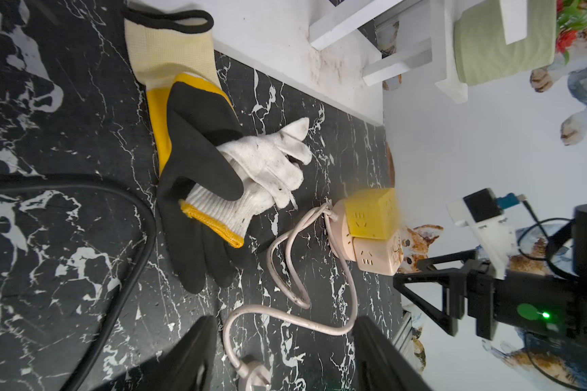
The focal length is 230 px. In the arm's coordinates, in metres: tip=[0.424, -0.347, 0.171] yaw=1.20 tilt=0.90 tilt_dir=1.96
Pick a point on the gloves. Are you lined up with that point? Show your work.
Gloves: pixel (250, 168)
Spot straight below the gripper: (172, 272)
Gap right in the picture ≈ 0.066 m
Gap up in the picture ≈ 0.096 m
Picture right, in the arm's axes = (cos(yaw), sin(yaw)) = (cos(1.20), sin(1.20)) = (0.362, 0.932)
Picture up, in the arm's axes = (-sin(yaw), cos(yaw)) = (-0.932, 0.362)
Move = gap right × picture right + gap up × picture up = 0.066 × (0.362, 0.932) + 0.096 × (-0.932, 0.362) = (-0.066, 0.096) m
New position = tip + move = (0.424, -0.347) + (-0.066, 0.096) = (0.358, -0.251) m
Distance to move = √((-0.066)² + 0.096²) = 0.116 m
Lined up (within 0.02 m)? 0.116 ≥ 0.02, so no
